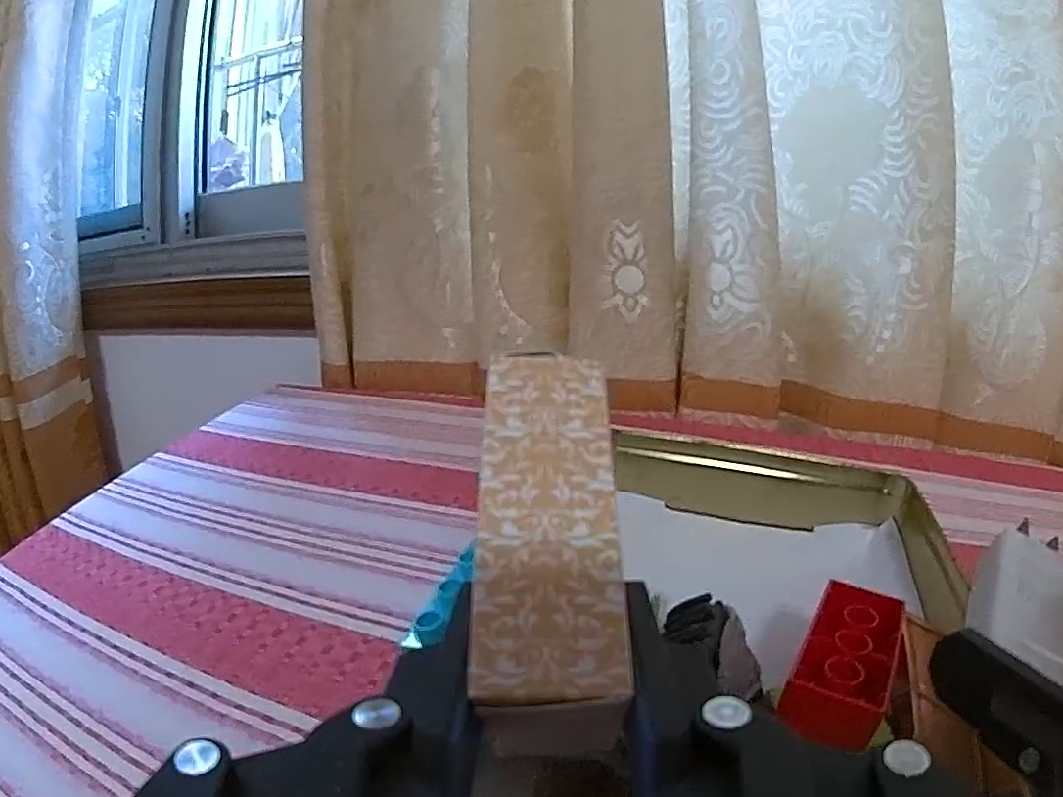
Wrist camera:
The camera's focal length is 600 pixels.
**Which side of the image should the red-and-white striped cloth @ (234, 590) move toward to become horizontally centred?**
Right

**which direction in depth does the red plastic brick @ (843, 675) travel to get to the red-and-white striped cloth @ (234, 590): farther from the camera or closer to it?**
Farther

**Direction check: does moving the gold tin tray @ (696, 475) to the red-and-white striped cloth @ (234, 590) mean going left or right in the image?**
Left

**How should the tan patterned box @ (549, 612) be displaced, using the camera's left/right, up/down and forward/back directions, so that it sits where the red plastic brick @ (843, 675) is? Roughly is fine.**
Right 0.09 metres, then down 0.04 metres, then forward 0.06 metres

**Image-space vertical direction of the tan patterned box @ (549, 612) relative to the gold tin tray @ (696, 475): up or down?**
Down

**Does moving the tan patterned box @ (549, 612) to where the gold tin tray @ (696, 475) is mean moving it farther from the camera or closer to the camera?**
Farther

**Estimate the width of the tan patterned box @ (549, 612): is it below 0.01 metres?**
No

